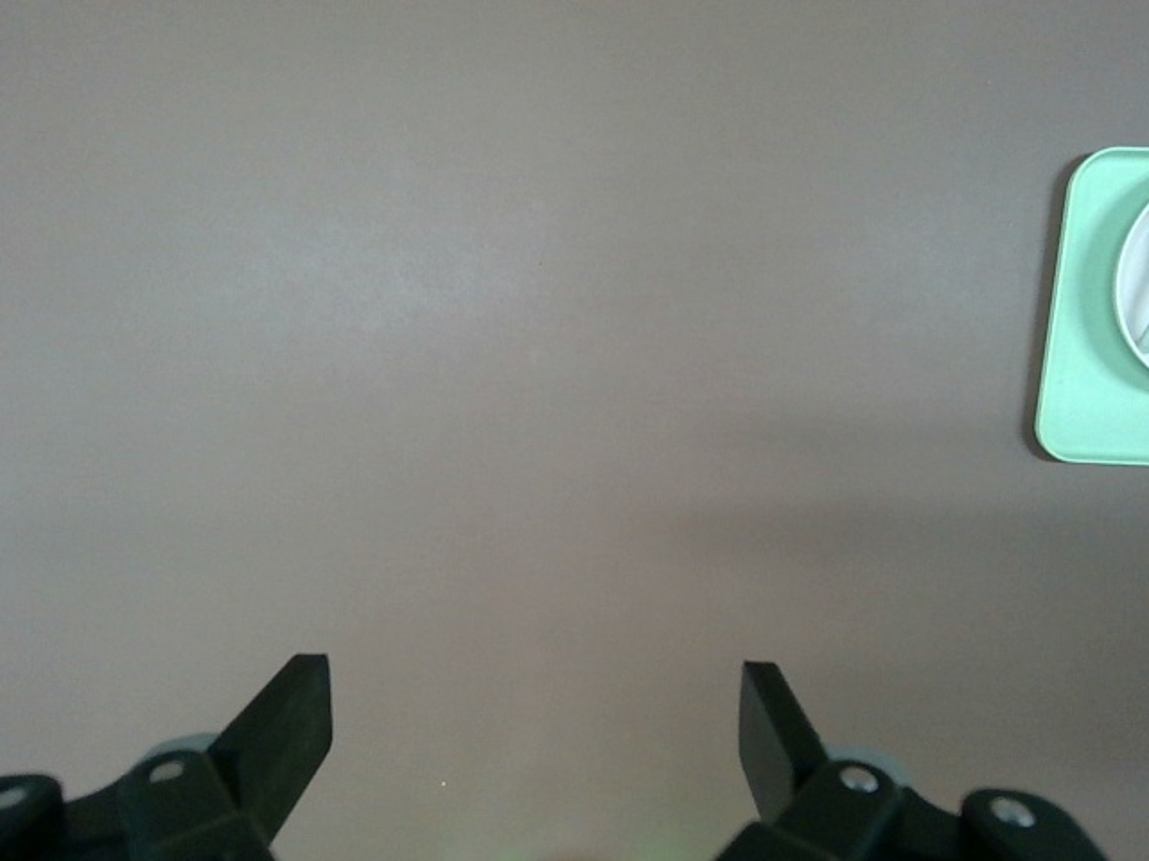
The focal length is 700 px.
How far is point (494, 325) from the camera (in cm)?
62.4
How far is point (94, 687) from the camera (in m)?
0.686
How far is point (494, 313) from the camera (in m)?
0.622
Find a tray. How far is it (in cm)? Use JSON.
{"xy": [1096, 384], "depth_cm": 60.5}
